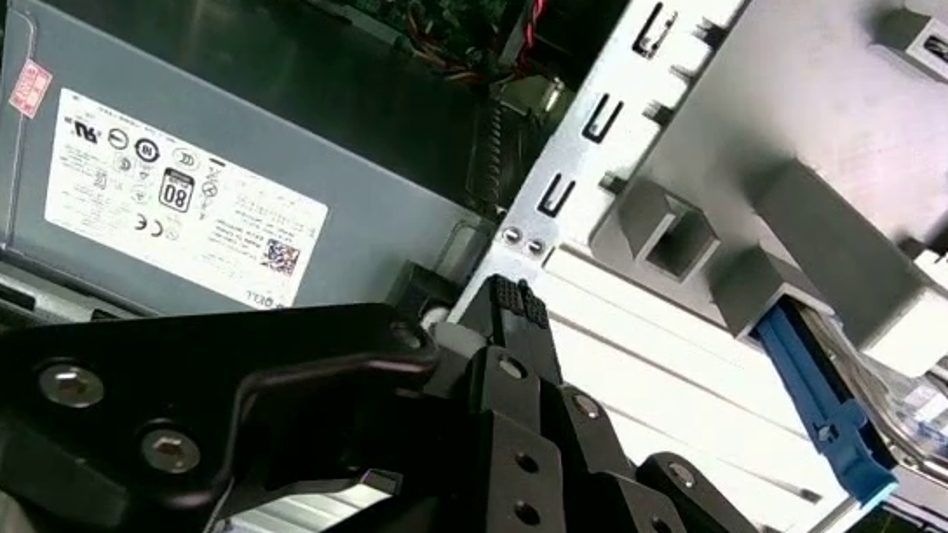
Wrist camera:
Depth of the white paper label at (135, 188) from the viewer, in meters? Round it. The camera is 0.20 meters from the white paper label at (135, 188).
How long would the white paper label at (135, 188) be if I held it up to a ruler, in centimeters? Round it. Roughly 8 centimeters at its longest.
